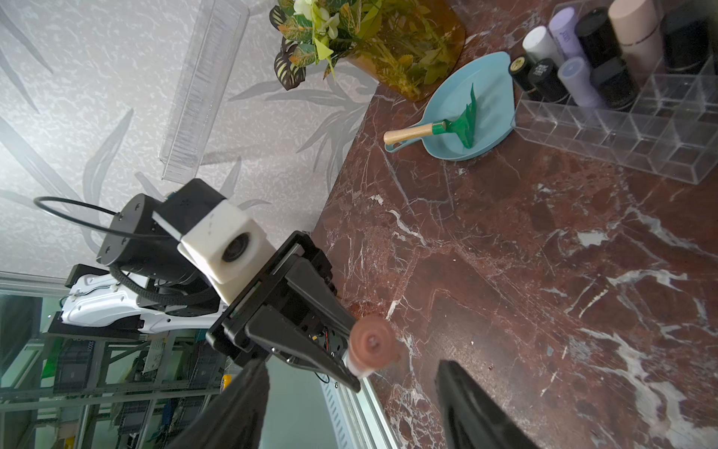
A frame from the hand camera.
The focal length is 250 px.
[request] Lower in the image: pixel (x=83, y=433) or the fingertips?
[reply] pixel (x=83, y=433)
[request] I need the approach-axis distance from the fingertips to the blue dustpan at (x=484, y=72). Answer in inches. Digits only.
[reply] 14.5
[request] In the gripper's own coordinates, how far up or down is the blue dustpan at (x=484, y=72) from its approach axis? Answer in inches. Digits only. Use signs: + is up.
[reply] 4.4
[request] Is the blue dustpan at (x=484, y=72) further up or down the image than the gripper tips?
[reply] up
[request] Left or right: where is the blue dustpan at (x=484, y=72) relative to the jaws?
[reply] right
